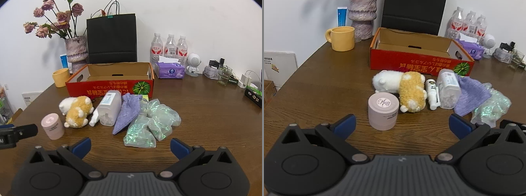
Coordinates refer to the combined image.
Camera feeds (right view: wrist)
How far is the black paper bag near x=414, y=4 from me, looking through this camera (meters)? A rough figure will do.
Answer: I'd say 0.55 m.
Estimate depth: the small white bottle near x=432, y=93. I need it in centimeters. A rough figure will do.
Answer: Estimated at 34 cm.
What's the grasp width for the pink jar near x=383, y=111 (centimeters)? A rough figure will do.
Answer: 5 cm or so.
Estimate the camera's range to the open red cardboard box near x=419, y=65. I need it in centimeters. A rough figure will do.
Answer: 43 cm from the camera.
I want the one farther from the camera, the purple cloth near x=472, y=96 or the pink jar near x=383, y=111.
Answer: The farther one is the purple cloth.
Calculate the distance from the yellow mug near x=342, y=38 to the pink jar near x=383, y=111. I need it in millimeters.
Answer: 372 mm
